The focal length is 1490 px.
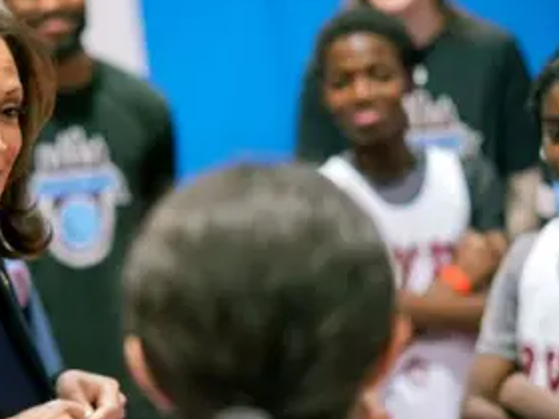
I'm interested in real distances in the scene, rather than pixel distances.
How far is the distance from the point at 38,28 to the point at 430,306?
49.9 inches

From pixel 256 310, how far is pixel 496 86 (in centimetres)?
265

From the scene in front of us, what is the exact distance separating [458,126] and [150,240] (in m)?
2.55

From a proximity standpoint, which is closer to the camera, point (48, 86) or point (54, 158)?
point (48, 86)

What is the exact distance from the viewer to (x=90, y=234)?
366 cm

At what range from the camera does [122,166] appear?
12.0 ft

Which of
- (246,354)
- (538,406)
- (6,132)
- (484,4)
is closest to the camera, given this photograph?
(246,354)

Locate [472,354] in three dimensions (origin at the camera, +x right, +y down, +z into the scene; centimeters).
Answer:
(41, 31, 319)

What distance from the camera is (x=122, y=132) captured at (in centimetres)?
368

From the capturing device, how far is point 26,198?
217cm

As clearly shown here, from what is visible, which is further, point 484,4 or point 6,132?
point 484,4

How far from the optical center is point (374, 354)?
1088mm

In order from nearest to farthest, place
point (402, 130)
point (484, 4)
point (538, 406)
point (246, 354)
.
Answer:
point (246, 354)
point (538, 406)
point (402, 130)
point (484, 4)

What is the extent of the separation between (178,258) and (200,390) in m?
0.10

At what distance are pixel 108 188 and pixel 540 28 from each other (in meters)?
1.54

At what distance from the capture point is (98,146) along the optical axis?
3.65 m

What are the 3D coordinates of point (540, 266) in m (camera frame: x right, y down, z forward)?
(0.46, 0.10, 2.67)

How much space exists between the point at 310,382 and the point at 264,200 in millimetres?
133

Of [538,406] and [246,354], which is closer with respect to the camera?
[246,354]

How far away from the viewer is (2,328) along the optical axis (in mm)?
1968

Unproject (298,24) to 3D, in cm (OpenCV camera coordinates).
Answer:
(6, -56, 454)

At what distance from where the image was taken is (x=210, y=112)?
15.0 feet

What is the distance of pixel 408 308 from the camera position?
3.12 m
